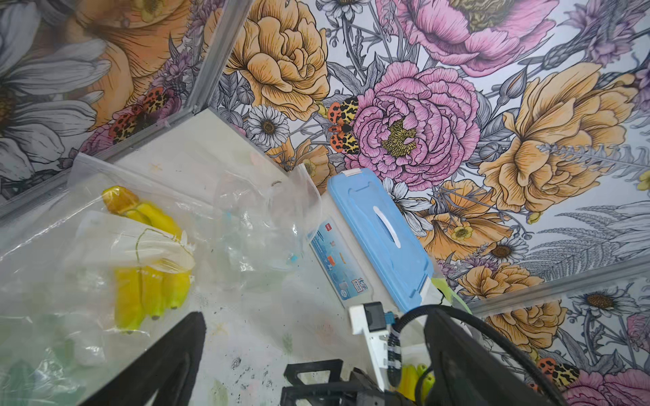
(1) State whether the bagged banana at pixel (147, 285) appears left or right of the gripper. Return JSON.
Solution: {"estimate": "left"}
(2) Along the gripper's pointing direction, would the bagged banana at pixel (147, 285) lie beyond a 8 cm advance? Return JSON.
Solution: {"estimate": true}
